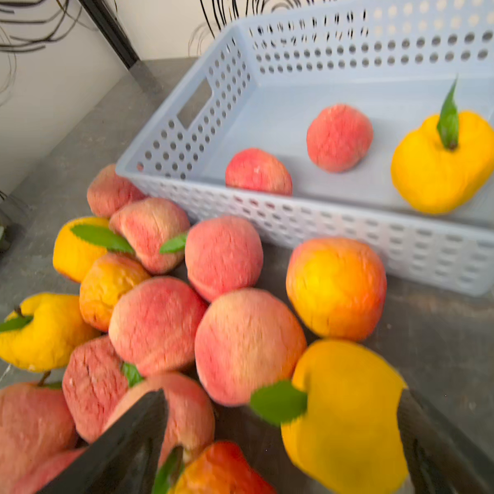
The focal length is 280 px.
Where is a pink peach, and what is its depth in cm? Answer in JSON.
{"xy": [222, 242], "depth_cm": 20.6}
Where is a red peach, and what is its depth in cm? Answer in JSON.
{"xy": [250, 343], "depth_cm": 15.9}
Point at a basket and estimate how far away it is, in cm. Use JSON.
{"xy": [376, 55], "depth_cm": 31.7}
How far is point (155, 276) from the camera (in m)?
0.260
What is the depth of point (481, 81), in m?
0.284
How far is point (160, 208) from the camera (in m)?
0.253
